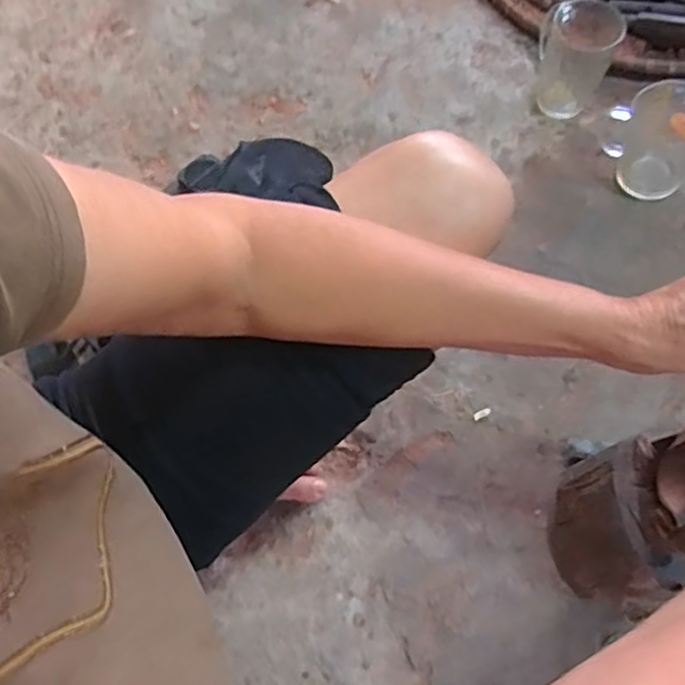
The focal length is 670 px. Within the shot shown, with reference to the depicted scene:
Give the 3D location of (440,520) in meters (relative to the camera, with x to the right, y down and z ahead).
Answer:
(0.097, 0.176, 0.654)

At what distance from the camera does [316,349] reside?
1.387ft

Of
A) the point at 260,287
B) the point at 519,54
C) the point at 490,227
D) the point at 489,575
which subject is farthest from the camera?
the point at 519,54

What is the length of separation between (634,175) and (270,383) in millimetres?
544

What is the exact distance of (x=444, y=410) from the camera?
0.697 meters

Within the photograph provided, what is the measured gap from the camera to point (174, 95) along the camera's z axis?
0.837m

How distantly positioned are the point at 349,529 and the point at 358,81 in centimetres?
54.4

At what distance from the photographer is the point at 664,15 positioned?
2.693 ft

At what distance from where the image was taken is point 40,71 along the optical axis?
32.62 inches

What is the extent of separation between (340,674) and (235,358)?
1.173 feet

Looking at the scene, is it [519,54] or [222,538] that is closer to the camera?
[222,538]

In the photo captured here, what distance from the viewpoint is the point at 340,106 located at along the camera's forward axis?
834 mm

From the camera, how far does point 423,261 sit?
13.83 inches

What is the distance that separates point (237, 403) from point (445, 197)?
183mm

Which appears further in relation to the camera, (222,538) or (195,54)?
(195,54)

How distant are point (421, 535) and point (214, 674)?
0.375 m

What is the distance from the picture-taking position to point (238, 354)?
425mm

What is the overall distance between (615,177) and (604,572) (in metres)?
0.450

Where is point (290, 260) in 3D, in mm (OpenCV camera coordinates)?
(-26, -42, 339)

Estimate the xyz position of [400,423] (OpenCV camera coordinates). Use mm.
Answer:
(61, 84, 695)

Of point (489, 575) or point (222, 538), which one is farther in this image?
point (489, 575)

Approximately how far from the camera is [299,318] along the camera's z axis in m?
0.354

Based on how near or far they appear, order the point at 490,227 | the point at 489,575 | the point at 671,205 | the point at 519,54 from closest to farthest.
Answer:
the point at 490,227 → the point at 489,575 → the point at 671,205 → the point at 519,54
